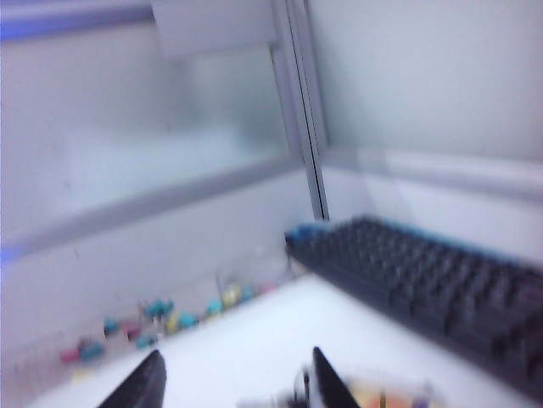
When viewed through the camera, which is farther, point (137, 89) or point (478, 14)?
point (137, 89)

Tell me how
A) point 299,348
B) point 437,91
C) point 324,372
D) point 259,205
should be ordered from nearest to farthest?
point 324,372 < point 299,348 < point 437,91 < point 259,205

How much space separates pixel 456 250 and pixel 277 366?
0.726 feet

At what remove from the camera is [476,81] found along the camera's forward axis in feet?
1.26

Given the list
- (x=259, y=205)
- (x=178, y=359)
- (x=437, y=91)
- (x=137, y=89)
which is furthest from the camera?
(x=259, y=205)

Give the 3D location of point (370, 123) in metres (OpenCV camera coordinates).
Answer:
(0.132, -0.111, 0.542)

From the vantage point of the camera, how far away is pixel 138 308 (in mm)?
579

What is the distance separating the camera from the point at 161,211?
58.4 centimetres

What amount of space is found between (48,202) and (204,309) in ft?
0.85

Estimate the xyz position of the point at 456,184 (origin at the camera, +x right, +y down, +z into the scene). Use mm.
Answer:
(197, -20, 425)

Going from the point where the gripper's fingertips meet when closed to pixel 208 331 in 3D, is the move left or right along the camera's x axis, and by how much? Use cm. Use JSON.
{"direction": "left", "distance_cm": 6.2}

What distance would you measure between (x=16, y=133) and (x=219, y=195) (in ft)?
0.93

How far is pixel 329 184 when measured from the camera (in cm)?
65.9

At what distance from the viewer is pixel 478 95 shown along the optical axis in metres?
0.39

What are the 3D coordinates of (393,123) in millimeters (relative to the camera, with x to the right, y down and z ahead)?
(152, -102, 502)

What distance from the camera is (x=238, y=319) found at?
0.41 m

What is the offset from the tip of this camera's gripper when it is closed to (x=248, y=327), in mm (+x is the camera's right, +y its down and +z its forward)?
(-20, 90, 298)

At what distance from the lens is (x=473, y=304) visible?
31.3cm

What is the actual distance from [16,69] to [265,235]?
0.42m

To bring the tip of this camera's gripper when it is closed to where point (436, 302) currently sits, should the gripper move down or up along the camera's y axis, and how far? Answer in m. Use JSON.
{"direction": "down", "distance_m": 0.047}

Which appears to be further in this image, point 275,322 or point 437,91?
point 437,91

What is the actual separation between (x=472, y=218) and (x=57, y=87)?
53.7 centimetres

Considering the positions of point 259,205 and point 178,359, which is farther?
point 259,205

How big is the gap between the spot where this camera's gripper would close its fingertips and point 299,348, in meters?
0.27

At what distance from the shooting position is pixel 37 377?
469 millimetres

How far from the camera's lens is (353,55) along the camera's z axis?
532mm

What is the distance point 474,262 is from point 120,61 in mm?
509
